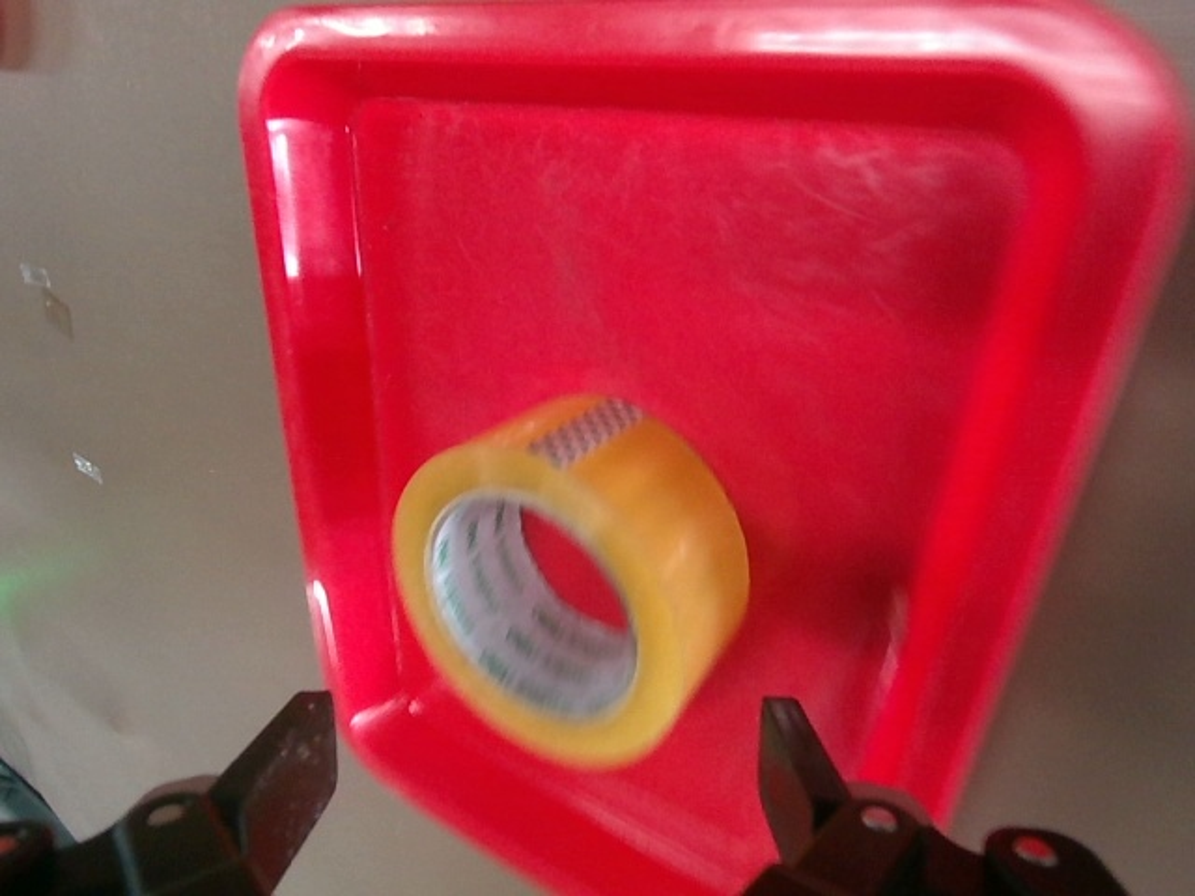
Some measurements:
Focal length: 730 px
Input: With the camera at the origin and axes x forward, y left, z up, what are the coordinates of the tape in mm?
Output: (249, 8, -82)
